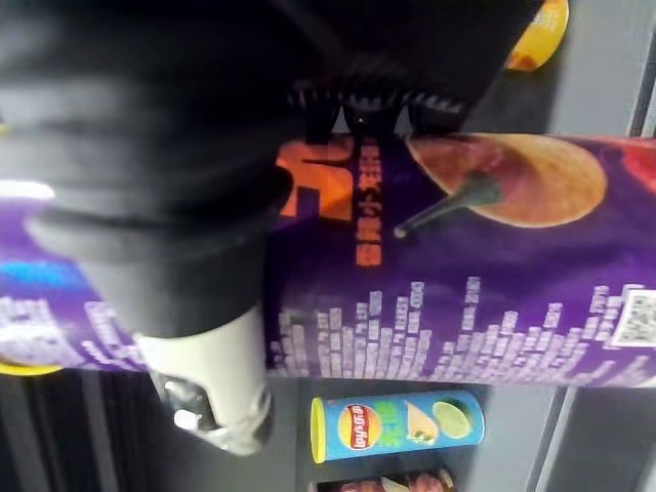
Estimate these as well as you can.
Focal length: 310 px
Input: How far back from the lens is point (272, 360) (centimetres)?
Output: I'd estimate 8.3 centimetres.
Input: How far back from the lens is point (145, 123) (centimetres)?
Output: I'd estimate 4.0 centimetres.
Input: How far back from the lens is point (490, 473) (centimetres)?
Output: I'd estimate 31.1 centimetres.
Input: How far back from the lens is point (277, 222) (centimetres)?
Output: I'd estimate 7.2 centimetres.
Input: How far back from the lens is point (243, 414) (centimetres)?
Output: I'd estimate 7.5 centimetres.
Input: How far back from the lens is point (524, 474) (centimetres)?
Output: I'd estimate 27.6 centimetres.
